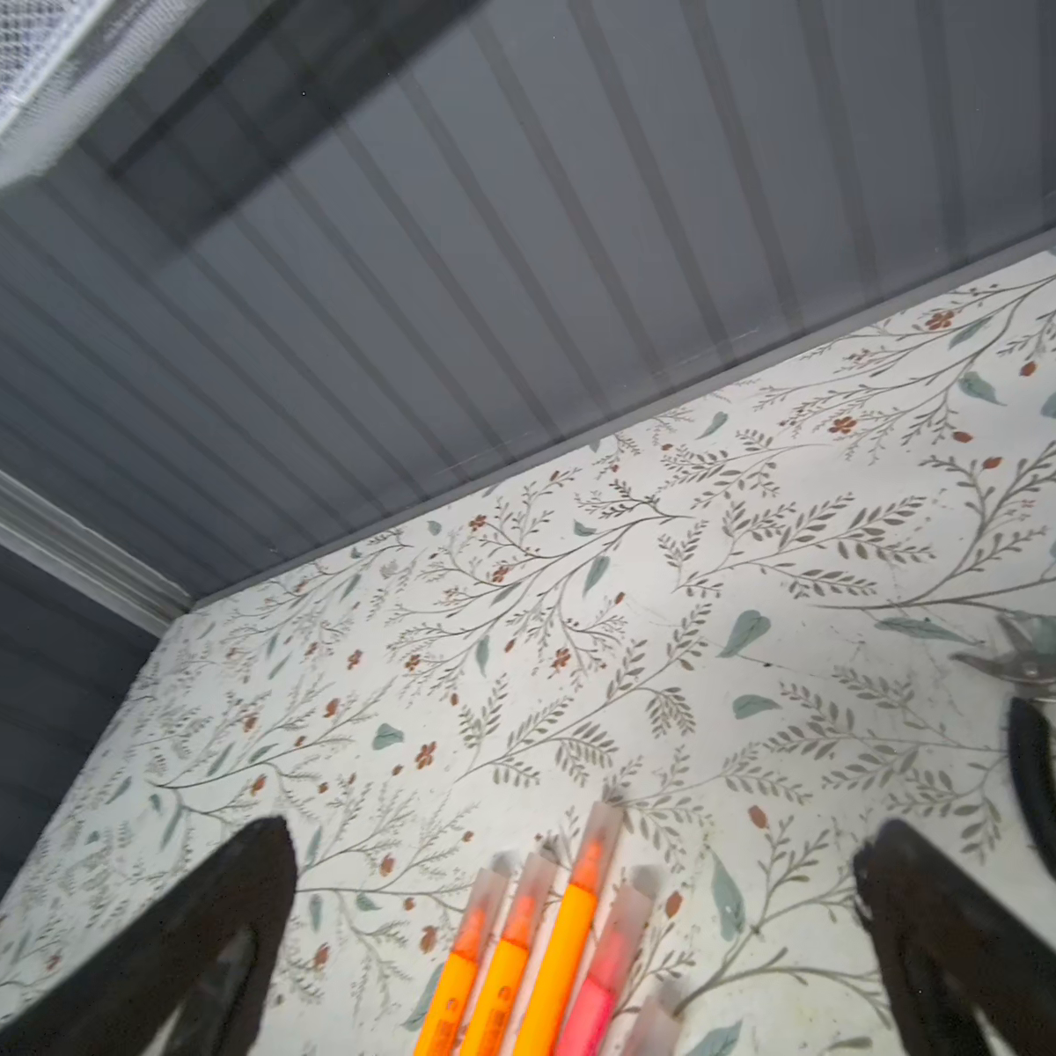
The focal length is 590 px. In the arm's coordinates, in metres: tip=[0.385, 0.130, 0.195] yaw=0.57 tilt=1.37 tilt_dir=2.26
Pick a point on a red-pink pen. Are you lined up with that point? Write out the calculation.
Red-pink pen: pixel (619, 943)
Where the gripper would land if lowered vertically: below the image
Gap right in the image: about -0.075 m
Gap up in the image: about 0.040 m
Image right, in the arm's axes = (cos(yaw), sin(yaw)) = (cos(0.57), sin(0.57)) = (0.842, 0.540)
Image up, in the arm's axes = (-sin(yaw), cos(yaw)) = (-0.540, 0.842)
Move = gap right * image right + gap up * image up = -0.075 * (0.842, 0.540) + 0.040 * (-0.540, 0.842) = (-0.085, -0.007) m
New position = tip + move = (0.385, 0.130) + (-0.085, -0.007) = (0.300, 0.123) m
Length of the move = sqrt((-0.085)^2 + (-0.007)^2) = 0.085 m
Lined up (within 0.02 m)? 0.085 >= 0.02, so no
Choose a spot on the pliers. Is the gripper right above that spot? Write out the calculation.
Pliers: pixel (1041, 676)
Where the gripper would land if lowered vertically: below the image
Gap right in the image: about 0.112 m
Gap up in the image: about 0.095 m
Image right, in the arm's axes = (cos(yaw), sin(yaw)) = (cos(0.57), sin(0.57)) = (0.842, 0.540)
Image up, in the arm's axes = (-sin(yaw), cos(yaw)) = (-0.540, 0.842)
Move = gap right * image right + gap up * image up = 0.112 * (0.842, 0.540) + 0.095 * (-0.540, 0.842) = (0.043, 0.140) m
New position = tip + move = (0.385, 0.130) + (0.043, 0.140) = (0.428, 0.270) m
Length of the move = sqrt(0.043^2 + 0.140^2) = 0.146 m
Lined up (within 0.02 m)? 0.146 >= 0.02, so no
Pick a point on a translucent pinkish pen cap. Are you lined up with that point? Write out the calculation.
Translucent pinkish pen cap: pixel (489, 882)
Where the gripper would land if lowered vertically: below the image
Gap right in the image: about -0.148 m
Gap up in the image: about 0.076 m
Image right, in the arm's axes = (cos(yaw), sin(yaw)) = (cos(0.57), sin(0.57)) = (0.842, 0.540)
Image up, in the arm's axes = (-sin(yaw), cos(yaw)) = (-0.540, 0.842)
Move = gap right * image right + gap up * image up = -0.148 * (0.842, 0.540) + 0.076 * (-0.540, 0.842) = (-0.166, -0.016) m
New position = tip + move = (0.385, 0.130) + (-0.166, -0.016) = (0.219, 0.114) m
Length of the move = sqrt((-0.166)^2 + (-0.016)^2) = 0.167 m
Lined up (within 0.02 m)? 0.167 >= 0.02, so no
